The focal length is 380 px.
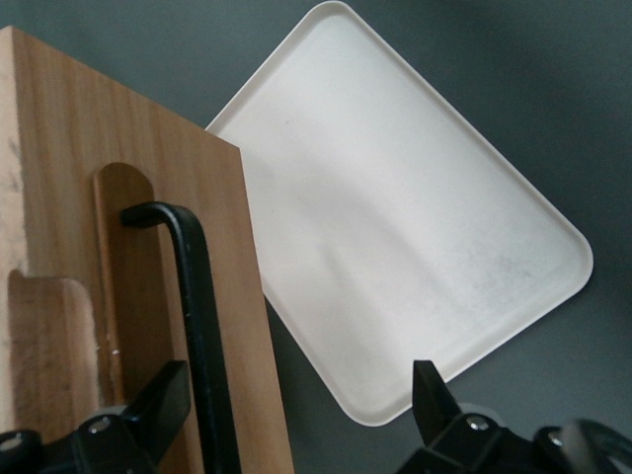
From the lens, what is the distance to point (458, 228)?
0.355 metres

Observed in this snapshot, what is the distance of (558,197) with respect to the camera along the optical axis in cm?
32.4

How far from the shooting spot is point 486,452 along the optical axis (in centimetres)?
8.3

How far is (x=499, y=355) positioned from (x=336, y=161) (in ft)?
0.804

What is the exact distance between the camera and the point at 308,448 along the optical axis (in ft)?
1.324

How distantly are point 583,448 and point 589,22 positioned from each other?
0.369m

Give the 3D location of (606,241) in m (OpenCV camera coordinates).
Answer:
(0.235, 0.003, 0.310)

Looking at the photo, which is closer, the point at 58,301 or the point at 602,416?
the point at 58,301

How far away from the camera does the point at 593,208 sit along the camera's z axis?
1.029ft

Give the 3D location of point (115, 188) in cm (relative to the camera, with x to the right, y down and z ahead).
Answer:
(-8.3, -2.0, 15.3)

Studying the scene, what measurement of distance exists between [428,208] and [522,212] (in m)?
0.082

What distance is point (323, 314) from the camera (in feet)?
1.319

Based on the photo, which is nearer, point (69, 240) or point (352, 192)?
point (69, 240)

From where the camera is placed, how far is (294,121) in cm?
42.7

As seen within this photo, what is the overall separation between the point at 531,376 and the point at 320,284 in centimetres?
21.1

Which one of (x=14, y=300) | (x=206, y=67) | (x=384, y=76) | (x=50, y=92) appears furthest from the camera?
(x=206, y=67)

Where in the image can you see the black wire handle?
(202, 326)

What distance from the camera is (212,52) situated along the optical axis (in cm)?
47.5
